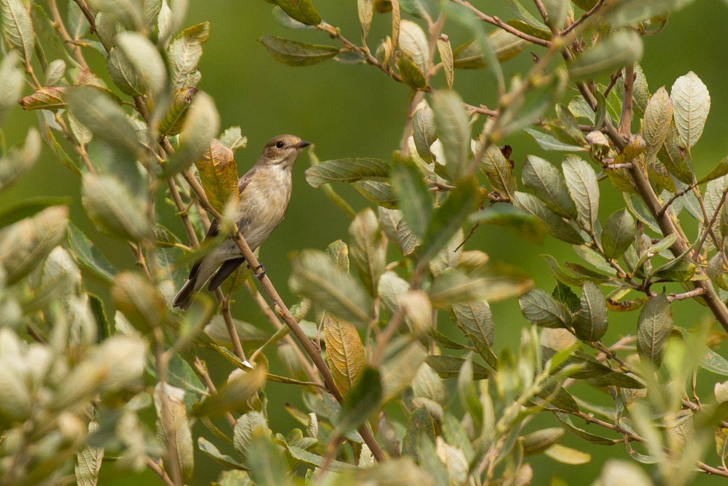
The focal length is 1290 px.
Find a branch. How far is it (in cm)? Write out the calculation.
Position in the image: (283, 313)
Endpoints: (189, 172), (383, 459)
Span in the image = √((383 - 189)² + (459 - 172)²) = 346 px
Actual span ≈ 22.8 cm
Depth = focal length × actual span / span in the image = 1290 × 22.8 / 346 = 85.0 cm
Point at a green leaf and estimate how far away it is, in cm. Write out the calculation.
Position in the image: (452, 132)
Endpoints: (444, 91), (461, 176)
Span in the image = √((461 - 444)² + (176 - 91)²) = 87 px
Actual span ≈ 4.5 cm
Depth = focal length × actual span / span in the image = 1290 × 4.5 / 87 = 66.7 cm
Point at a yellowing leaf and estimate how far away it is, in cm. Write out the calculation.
Position in the image: (343, 353)
Endpoints: (335, 318), (350, 388)
Span in the image = √((350 - 335)² + (388 - 318)²) = 72 px
Actual span ≈ 4.5 cm
Depth = focal length × actual span / span in the image = 1290 × 4.5 / 72 = 80.6 cm
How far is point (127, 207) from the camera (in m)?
0.663
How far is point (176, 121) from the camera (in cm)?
80.0
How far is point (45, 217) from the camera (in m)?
0.681
